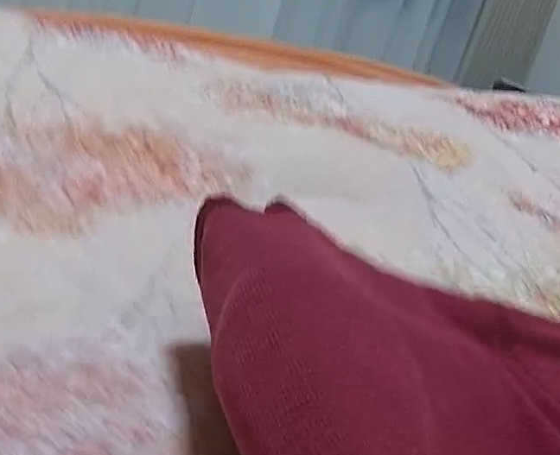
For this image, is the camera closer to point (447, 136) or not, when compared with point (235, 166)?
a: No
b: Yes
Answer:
a
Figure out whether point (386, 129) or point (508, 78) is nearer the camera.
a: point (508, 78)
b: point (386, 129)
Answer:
b
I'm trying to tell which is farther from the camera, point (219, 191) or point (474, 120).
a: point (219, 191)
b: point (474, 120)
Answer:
b
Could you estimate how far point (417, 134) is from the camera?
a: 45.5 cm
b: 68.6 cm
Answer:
b
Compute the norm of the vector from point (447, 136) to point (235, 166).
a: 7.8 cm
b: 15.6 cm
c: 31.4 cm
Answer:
c
